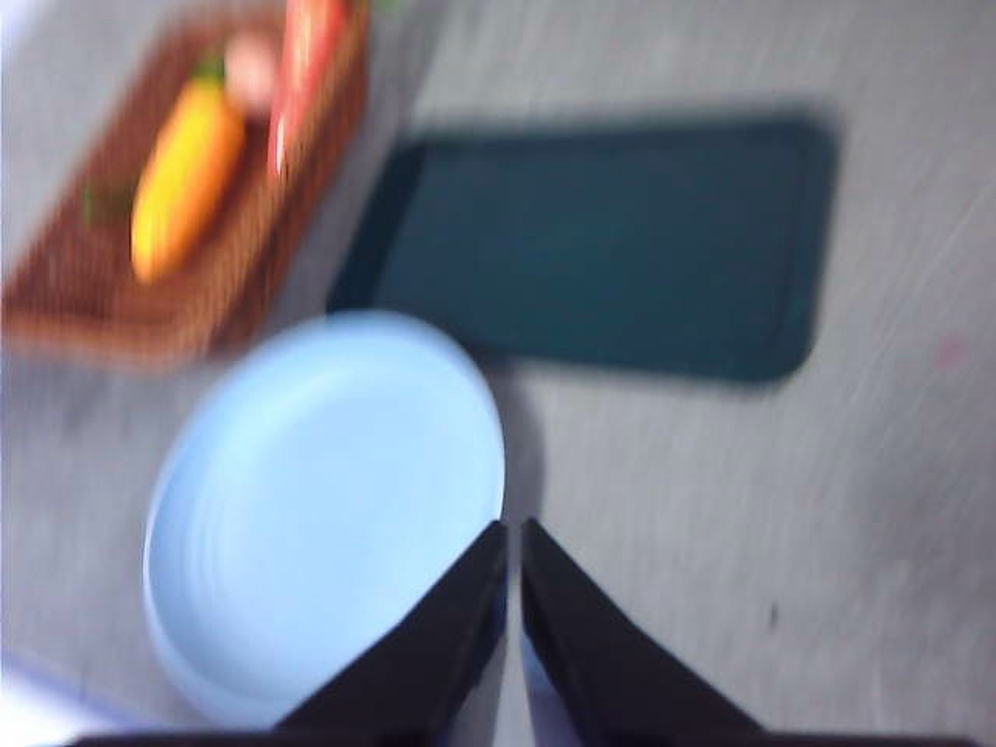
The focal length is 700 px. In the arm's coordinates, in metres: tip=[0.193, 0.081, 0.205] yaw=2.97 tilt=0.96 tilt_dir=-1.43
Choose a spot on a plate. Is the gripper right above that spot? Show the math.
Plate: at (329, 498)
Spot straight below the gripper: (699, 669)
Offset right in the picture ≈ -0.175 m
Offset up in the picture ≈ 0.087 m
Picture right, in the arm's axes = (cos(yaw), sin(yaw)) = (cos(2.97), sin(2.97)) = (-0.985, 0.171)
Picture up, in the arm's axes = (-sin(yaw), cos(yaw)) = (-0.171, -0.985)
Move = offset right · picture right + offset up · picture up = -0.175 · (-0.985, 0.171) + 0.087 · (-0.171, -0.985) = (0.157, -0.116) m
Goal = tip + move = (0.193, 0.081) + (0.157, -0.116) = (0.350, -0.035) m
Distance to move = √(0.157² + (-0.116)²) = 0.195 m
Lined up (within 0.02 m)? 0.195 ≥ 0.02, so no
